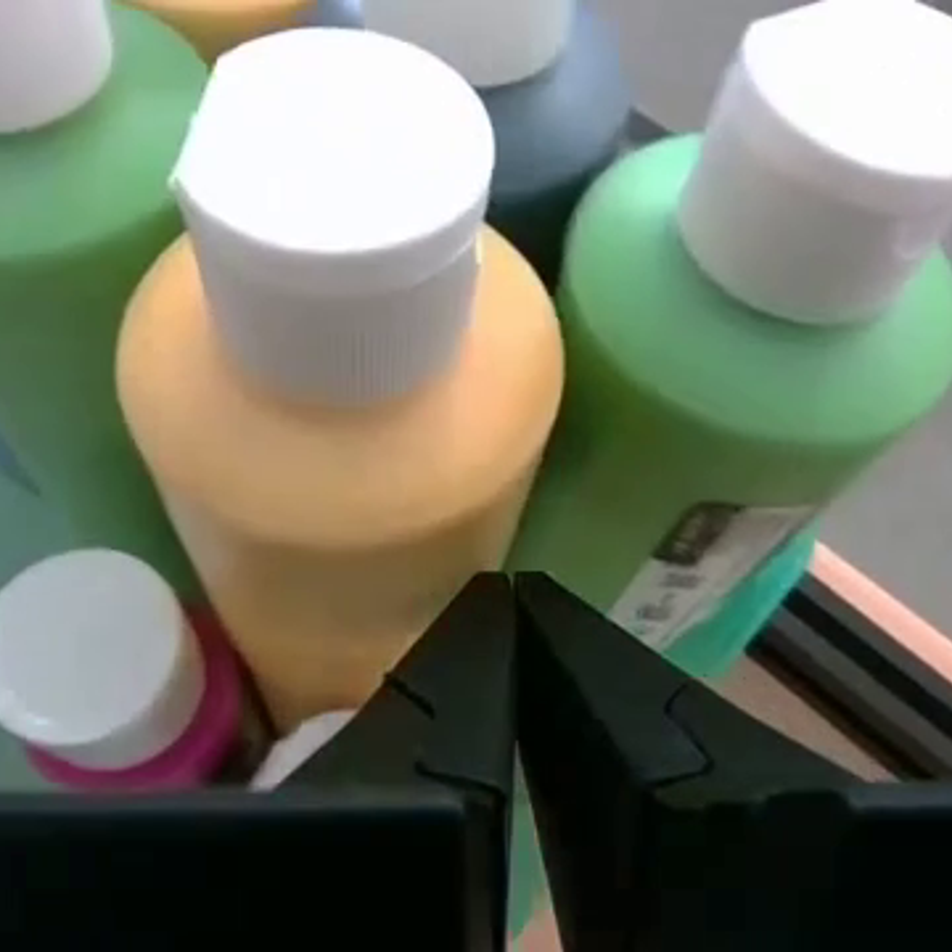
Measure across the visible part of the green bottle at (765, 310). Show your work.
Real span ≈ 4.6 cm
Endpoints: (584, 202), (932, 409)
Span in the image = √((932 − 584)² + (409 − 202)²) = 405 px
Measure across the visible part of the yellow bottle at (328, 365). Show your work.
Real span ≈ 4.8 cm
Endpoints: (133, 432), (546, 292)
Span in the image = √((546 − 133)² + (432 − 292)²) = 436 px
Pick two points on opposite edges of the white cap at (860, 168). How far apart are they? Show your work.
Real span ≈ 2.6 cm
Endpoints: (733, 63), (943, 237)
Span in the image = √((943 − 733)² + (237 − 63)²) = 273 px
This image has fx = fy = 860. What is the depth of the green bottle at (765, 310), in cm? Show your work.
Depth = focal length × real span / span in the image = 860 × 4.6 / 405 = 9.8 cm
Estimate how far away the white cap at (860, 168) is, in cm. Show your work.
Depth = focal length × real span / span in the image = 860 × 2.6 / 273 = 8.2 cm
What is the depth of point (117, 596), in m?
0.114
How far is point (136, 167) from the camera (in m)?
0.099
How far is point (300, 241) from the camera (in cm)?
6.5
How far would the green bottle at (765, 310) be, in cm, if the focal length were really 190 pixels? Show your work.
Depth = focal length × real span / span in the image = 190 × 4.6 / 405 = 2.2 cm
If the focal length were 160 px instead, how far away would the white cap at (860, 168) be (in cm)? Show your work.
Depth = focal length × real span / span in the image = 160 × 2.6 / 273 = 1.5 cm
